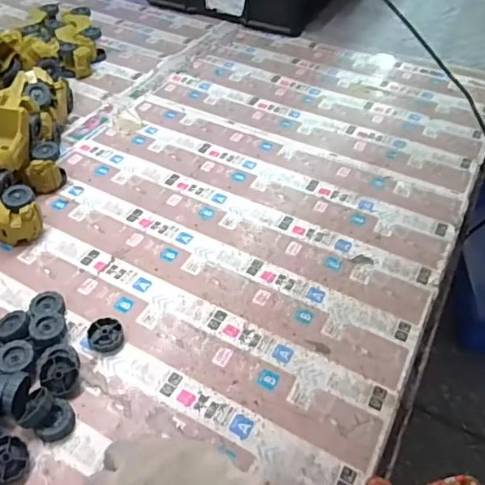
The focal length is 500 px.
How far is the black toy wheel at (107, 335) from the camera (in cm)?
54.6
